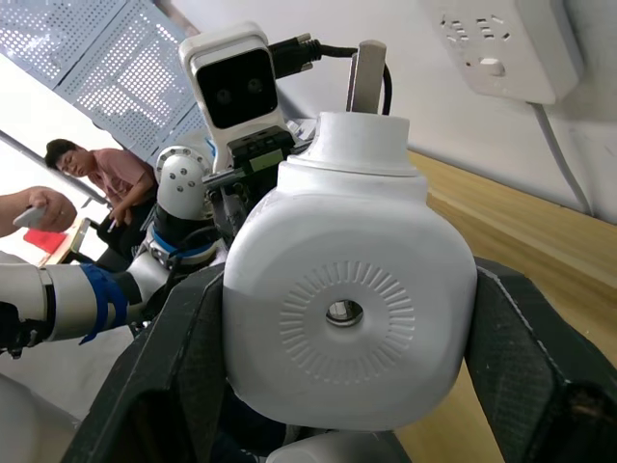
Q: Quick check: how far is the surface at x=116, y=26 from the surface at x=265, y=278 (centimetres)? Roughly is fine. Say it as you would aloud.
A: One hundred fifty-nine centimetres.
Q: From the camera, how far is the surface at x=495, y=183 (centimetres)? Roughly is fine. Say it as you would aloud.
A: Forty-six centimetres.
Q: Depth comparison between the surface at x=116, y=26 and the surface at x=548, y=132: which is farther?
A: The surface at x=116, y=26.
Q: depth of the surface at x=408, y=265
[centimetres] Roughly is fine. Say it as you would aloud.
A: Eight centimetres.
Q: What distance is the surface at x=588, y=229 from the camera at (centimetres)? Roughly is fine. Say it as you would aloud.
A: Thirty-five centimetres.
